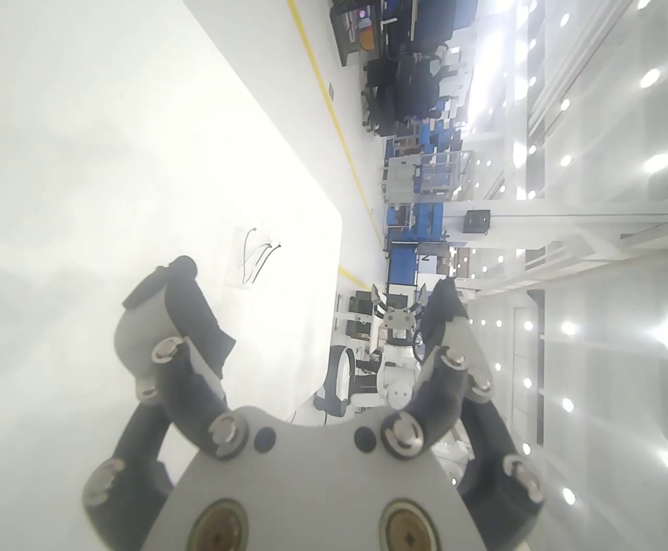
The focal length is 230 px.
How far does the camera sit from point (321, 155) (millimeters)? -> Maybe 2291 mm.
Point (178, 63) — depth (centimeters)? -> Point (178, 63) sits about 25.7 cm away.
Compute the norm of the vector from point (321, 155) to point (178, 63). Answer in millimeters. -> Close to 2245 mm.
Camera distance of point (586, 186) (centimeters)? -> 387.9 cm or so.
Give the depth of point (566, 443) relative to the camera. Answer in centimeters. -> Point (566, 443) sits about 394.4 cm away.
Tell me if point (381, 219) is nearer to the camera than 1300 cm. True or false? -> true
